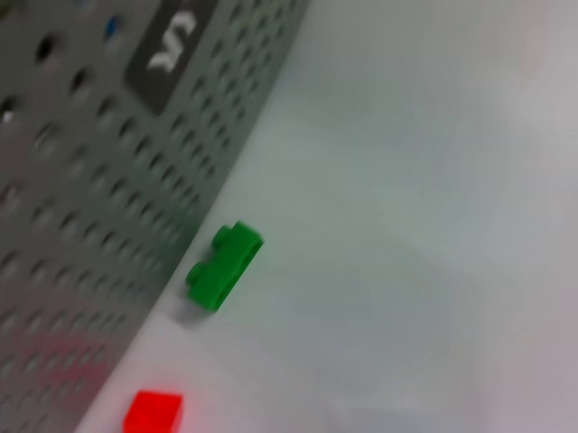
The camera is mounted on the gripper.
Q1. Give me the depth of the surface at x=460, y=225.
A1. 7.8 inches

Q2. Taking 20 inches as the threshold, is the surface at x=550, y=244 beyond it from the camera? (Y/N)
A2. N

Q3. Depth to the surface at x=366, y=294, please.
A3. 7.7 inches

Q4. Does the surface at x=287, y=402 lie beyond 4.4 inches of the camera? (Y/N)
A4. Y

Q5. Distance of the surface at x=414, y=326 from the lens?
A5. 7.6 inches

Q6. depth check: the surface at x=97, y=336 beyond the surface at x=186, y=382? (Y/N)
A6. N

